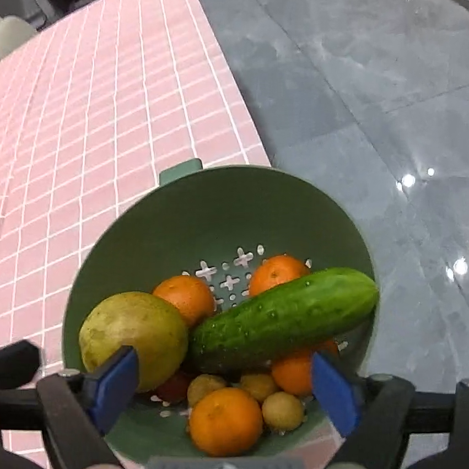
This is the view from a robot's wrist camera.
With pixel x growing to the right, is the x of the cucumber minus the x of the big yellow-green fruit located at (141, 321) negative or positive?
positive
If the photo is rotated 180 degrees, on which side of the green colander does the cucumber appear, right or left?
left
With a depth crop keeping only points farther than some threshold, which of the cucumber or the green colander could be kept while the other is removed?
the green colander
